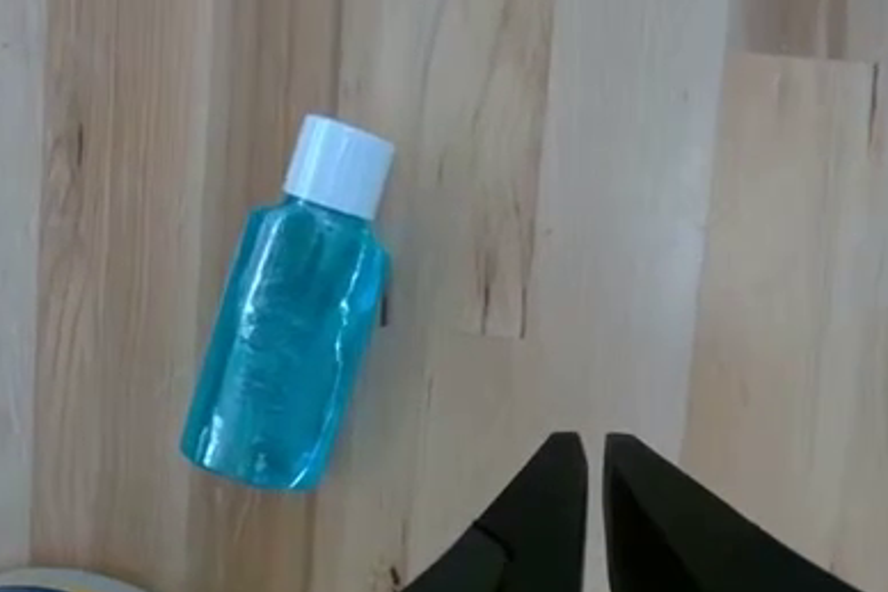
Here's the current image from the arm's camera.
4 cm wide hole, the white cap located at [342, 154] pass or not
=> yes
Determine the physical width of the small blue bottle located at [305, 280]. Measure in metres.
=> around 0.036 m
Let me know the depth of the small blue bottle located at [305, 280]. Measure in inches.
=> around 7.0 in
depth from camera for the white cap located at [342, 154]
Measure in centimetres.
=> around 17.3 cm
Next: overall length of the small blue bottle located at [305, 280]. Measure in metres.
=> around 0.089 m
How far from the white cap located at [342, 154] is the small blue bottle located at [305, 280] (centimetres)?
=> around 3.1 cm
